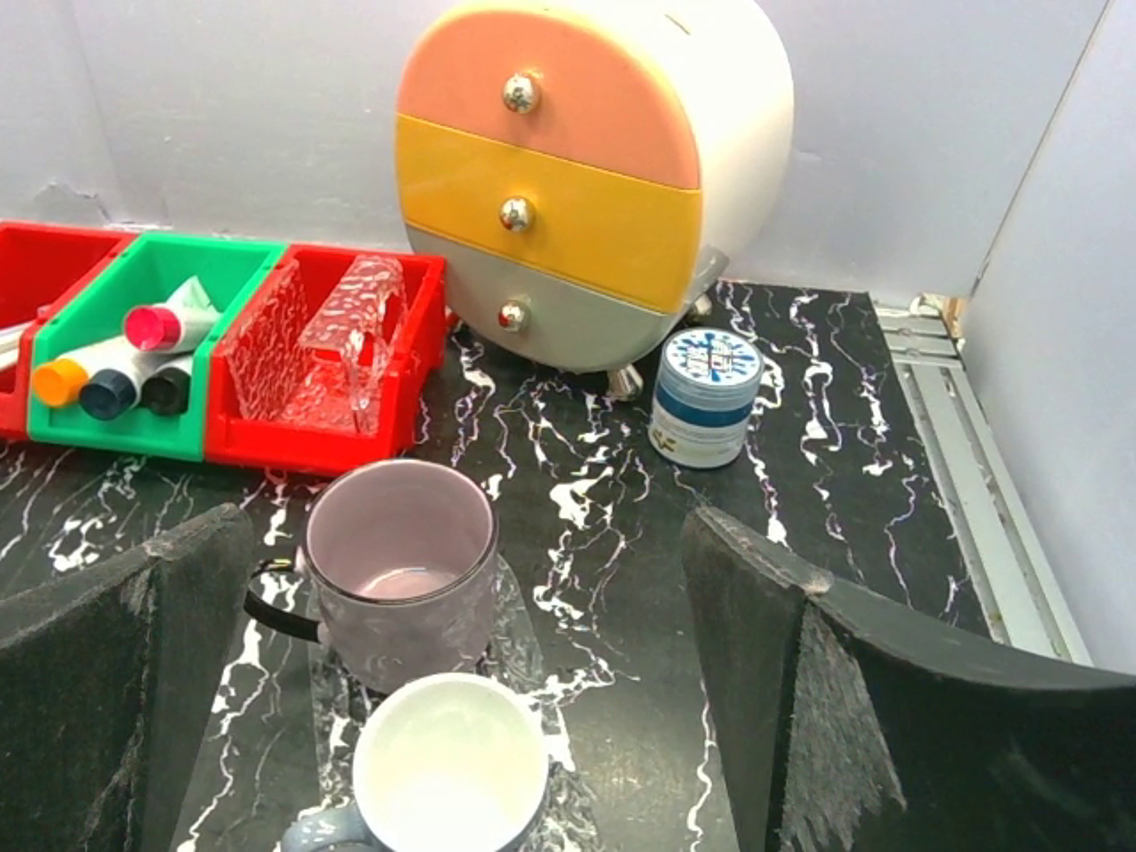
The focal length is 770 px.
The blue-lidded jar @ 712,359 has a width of 6.1 cm.
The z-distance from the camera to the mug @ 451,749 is 28.6 cm.
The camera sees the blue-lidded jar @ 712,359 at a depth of 48.3 cm.
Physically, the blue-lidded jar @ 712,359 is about 8.9 cm in length.
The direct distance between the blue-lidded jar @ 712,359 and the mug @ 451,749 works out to 29.8 cm.
